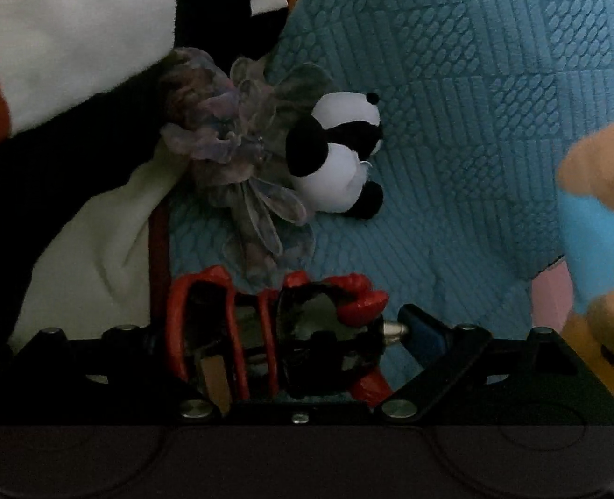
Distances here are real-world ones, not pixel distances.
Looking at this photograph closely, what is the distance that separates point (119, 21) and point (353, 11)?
0.592 feet

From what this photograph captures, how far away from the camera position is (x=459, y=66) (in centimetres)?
23.2

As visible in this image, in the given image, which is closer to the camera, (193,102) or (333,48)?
(193,102)

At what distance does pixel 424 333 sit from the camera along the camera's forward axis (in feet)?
0.40

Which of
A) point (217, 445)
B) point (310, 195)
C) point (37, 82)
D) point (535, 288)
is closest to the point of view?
point (217, 445)

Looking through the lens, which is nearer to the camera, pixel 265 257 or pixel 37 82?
pixel 37 82

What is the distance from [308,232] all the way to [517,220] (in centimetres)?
22.4

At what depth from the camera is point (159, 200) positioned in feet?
0.65

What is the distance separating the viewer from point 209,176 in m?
0.18

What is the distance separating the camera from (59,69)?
0.09 m

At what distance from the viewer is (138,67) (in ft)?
0.44

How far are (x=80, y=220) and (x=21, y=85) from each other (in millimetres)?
91

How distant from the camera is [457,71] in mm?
235

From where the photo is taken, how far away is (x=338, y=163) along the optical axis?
236mm

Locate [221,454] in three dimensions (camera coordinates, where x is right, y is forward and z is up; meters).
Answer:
(-0.014, 0.051, -0.035)

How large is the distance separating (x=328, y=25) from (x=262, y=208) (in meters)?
0.15

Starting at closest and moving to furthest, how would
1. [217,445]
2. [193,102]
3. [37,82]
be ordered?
[217,445]
[37,82]
[193,102]

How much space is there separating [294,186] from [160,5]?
14.7cm

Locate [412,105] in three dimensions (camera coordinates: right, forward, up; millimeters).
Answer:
(88, 266, 119)

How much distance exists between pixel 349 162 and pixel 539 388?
203mm

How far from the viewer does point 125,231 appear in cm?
17.6

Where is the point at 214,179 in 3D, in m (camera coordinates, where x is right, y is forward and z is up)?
(-0.051, 0.186, 0.038)

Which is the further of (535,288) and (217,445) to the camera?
(535,288)
